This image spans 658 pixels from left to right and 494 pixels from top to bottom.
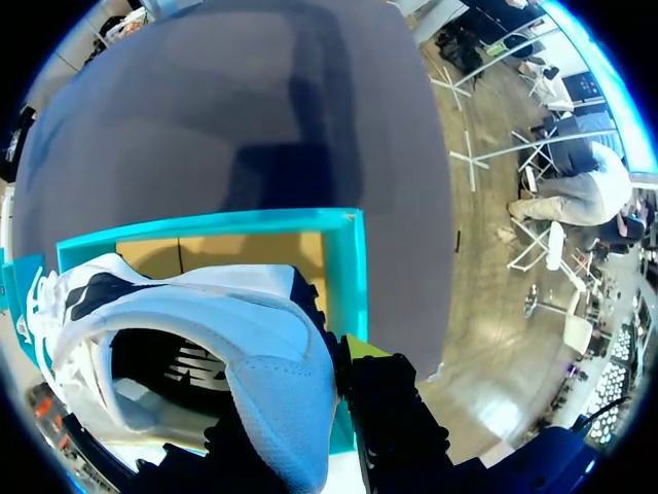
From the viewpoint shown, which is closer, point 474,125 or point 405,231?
point 405,231

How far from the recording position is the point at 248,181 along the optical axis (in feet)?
0.905

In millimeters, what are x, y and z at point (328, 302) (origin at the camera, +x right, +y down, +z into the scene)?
(1, 70, 302)

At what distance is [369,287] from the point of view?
1.056 ft

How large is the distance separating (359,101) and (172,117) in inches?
12.34

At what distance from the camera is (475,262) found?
1.321 metres

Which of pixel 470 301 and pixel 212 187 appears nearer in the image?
pixel 212 187

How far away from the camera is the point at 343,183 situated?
0.301 m

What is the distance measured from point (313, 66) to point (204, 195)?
280 millimetres

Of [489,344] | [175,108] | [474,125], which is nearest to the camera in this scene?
[175,108]

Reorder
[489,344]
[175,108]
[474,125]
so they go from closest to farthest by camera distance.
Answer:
1. [175,108]
2. [474,125]
3. [489,344]

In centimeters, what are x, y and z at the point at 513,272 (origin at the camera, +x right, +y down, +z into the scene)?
(173.7, 18.6, 147.3)

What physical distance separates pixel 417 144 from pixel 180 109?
408mm

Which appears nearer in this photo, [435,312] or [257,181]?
[257,181]

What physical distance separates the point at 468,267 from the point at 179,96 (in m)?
1.691

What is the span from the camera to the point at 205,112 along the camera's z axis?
0.817ft

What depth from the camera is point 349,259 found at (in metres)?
0.187

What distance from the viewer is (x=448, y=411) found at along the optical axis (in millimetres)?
1510

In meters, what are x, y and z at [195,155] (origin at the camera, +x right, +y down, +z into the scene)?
(-0.194, -0.142, 0.256)

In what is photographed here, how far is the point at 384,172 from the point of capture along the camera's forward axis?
31.0 centimetres

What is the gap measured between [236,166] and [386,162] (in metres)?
0.222

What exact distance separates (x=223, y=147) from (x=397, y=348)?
429mm

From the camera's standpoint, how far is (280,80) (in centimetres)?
26.5
